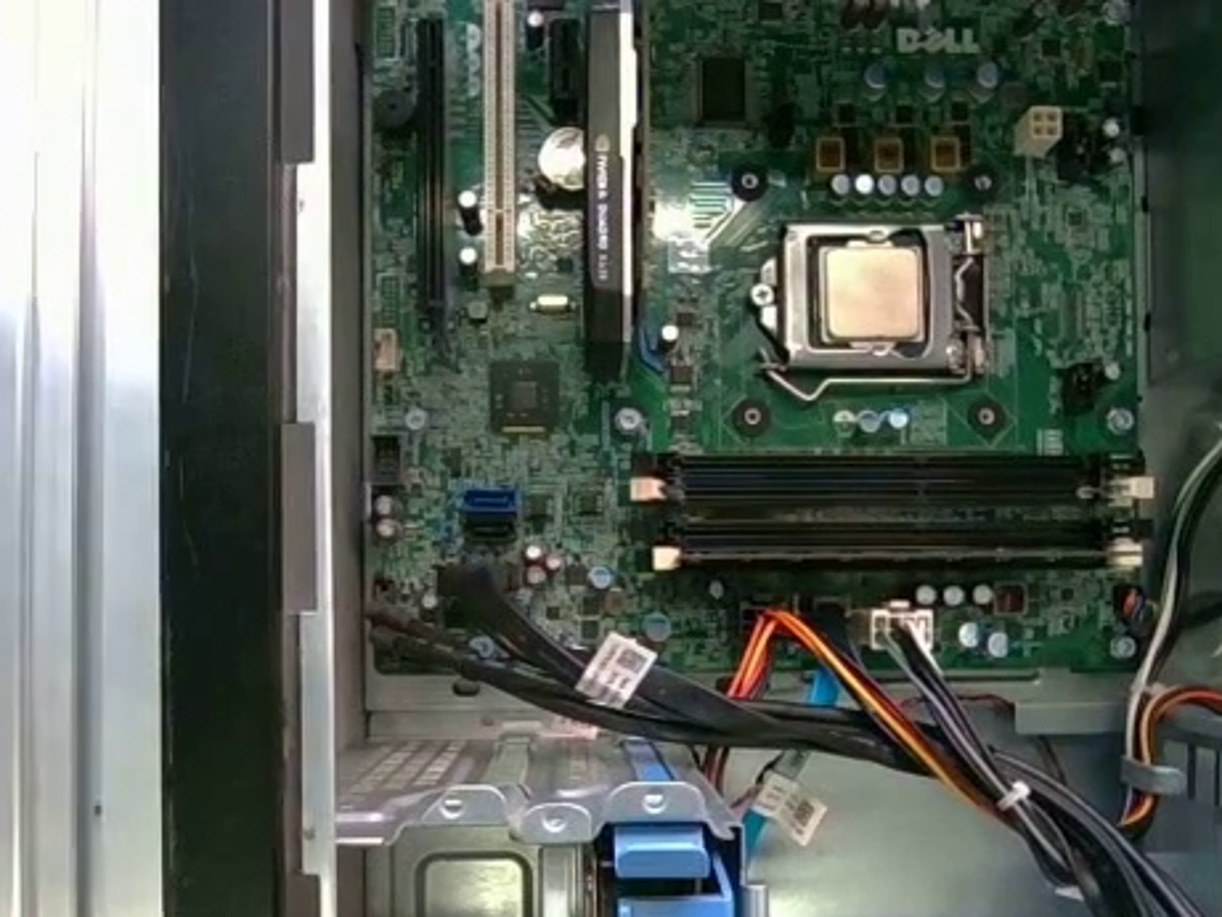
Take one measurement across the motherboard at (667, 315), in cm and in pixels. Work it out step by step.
Actual size ≈ 24.4 cm
Edges: (372, 315), (1135, 315)
Apparent size = 1135 - 372 = 763 px
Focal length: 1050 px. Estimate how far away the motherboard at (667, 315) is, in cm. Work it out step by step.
Distance = focal length · actual size / apparent size = 1050 · 24.4 / 763 = 33.6 cm
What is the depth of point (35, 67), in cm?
34.4
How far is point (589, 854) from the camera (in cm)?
19.5
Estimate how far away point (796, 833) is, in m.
0.290
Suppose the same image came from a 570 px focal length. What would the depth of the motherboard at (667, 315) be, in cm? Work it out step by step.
Distance = focal length · actual size / apparent size = 570 · 24.4 / 763 = 18.2 cm
